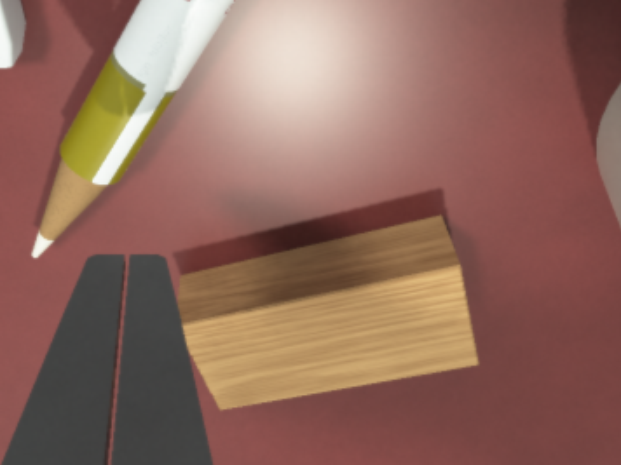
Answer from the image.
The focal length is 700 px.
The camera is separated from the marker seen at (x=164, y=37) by 14.2 cm.
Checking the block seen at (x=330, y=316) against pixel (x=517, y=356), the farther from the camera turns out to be pixel (x=517, y=356).
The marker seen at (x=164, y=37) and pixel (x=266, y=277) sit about 7.9 cm from each other.
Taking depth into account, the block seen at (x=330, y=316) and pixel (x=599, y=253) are 7.9 cm apart.
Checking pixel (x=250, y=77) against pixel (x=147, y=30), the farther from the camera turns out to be pixel (x=250, y=77).
